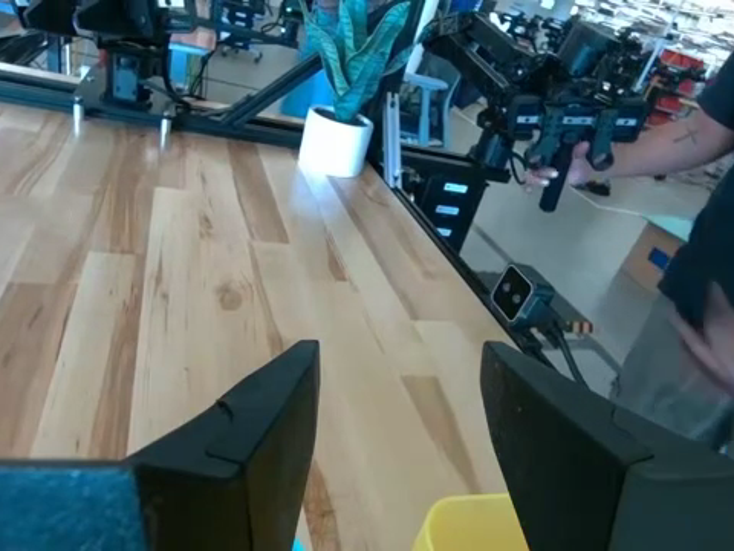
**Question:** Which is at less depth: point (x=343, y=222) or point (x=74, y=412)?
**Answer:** point (x=74, y=412)

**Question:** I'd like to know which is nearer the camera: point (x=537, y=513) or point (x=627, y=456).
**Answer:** point (x=627, y=456)

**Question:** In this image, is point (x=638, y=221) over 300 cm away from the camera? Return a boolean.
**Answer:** True

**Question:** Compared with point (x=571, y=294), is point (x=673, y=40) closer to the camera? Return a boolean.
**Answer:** False

